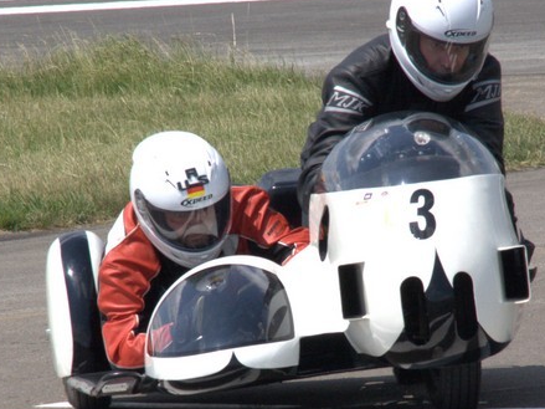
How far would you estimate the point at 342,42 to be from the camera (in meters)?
39.1

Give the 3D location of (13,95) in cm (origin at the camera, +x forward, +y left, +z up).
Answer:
(3405, 277, 116)

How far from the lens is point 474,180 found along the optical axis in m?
12.4

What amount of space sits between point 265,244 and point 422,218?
80.8 inches

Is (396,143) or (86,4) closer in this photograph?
(396,143)

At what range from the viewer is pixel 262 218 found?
1412cm

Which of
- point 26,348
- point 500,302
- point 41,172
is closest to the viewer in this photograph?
point 500,302

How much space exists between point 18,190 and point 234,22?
55.5ft

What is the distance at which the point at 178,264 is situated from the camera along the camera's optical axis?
1385 cm

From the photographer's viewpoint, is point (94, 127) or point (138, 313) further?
point (94, 127)

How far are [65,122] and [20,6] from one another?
1675 cm

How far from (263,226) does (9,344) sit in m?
3.39

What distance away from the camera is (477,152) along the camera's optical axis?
41.6 ft

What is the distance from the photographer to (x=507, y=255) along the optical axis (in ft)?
40.6

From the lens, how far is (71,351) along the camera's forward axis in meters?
13.9

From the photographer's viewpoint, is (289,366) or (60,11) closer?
(289,366)

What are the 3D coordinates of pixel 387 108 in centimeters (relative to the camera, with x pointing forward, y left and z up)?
(1397, -51, 42)

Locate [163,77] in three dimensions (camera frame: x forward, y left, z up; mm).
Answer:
(34329, 1175, 1362)

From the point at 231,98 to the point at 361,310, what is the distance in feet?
65.2

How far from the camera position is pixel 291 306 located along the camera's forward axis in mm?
12615

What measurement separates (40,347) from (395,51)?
3923mm

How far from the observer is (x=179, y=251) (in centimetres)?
1361

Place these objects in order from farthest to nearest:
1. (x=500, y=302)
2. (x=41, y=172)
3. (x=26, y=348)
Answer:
(x=41, y=172) → (x=26, y=348) → (x=500, y=302)
